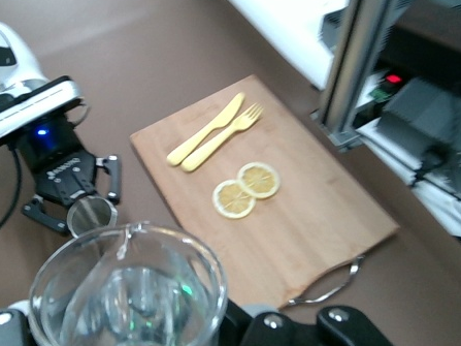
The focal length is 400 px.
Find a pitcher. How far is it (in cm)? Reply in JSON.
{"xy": [126, 304], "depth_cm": 13.4}
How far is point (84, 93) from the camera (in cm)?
73.6
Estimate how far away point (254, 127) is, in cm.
62.8
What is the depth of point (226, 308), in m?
0.122
